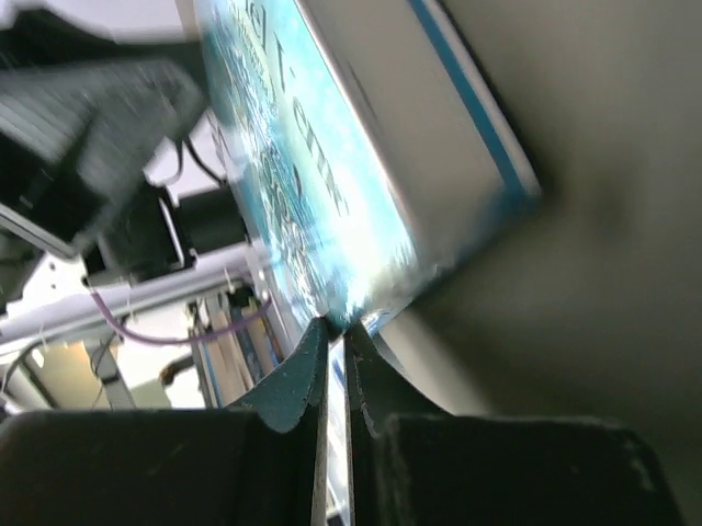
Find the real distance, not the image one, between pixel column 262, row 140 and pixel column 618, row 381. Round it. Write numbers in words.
Thirteen centimetres
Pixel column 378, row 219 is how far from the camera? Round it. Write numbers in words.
Nine centimetres
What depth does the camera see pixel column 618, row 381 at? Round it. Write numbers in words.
Seven centimetres
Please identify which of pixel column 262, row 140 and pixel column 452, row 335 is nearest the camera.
Pixel column 452, row 335
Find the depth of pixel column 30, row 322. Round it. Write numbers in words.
Seventy centimetres
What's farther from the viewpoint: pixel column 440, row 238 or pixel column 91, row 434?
Pixel column 440, row 238
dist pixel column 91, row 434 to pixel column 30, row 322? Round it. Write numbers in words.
Eighty-four centimetres
